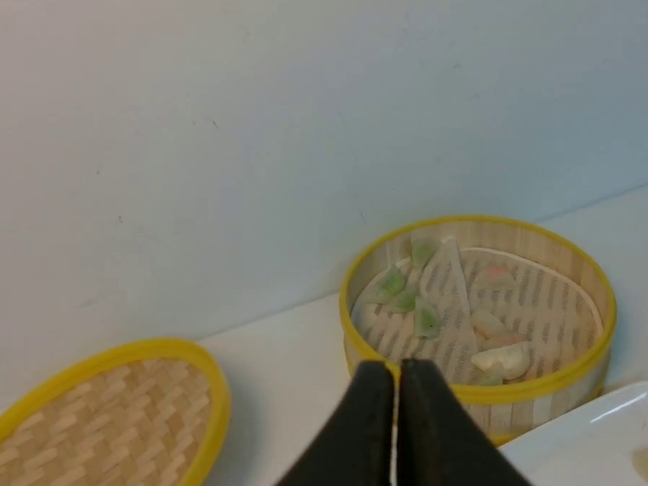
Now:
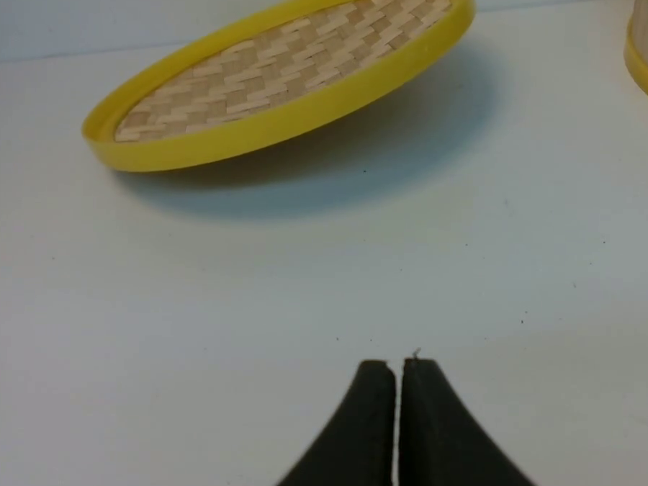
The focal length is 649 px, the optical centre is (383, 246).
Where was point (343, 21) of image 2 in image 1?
[122, 387]
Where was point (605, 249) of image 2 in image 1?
out of view
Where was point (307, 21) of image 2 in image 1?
[89, 385]
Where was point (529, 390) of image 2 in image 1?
out of view
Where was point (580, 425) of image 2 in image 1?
out of view
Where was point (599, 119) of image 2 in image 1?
hidden
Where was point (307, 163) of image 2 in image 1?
out of view
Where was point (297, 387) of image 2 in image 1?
out of view
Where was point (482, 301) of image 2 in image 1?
out of view
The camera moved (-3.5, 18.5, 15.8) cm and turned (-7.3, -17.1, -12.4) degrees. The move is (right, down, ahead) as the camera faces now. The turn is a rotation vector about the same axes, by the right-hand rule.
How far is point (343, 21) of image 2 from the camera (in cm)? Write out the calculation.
Match in image 1: (122, 387)
Lens distortion: small
Corrected for the turn = (122, 387) rotated by (7.3, 17.1, 12.4) degrees = (316, 261)
Shift in y = 261 − 21 = 240 px
Pixels from centre = 261 − 246 = 15 px
Depth = (focal length × move down − pixels from centre × move ahead) / shift = (649 × 18.5 − 15 × 15.8) / 240 = (12006.5 − 237) / 240 = 11769.5 / 240 = 49.0 cm
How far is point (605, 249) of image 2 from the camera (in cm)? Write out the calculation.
Match in image 1: out of view, so can't triangulate
Depth ≈ 33.5 cm
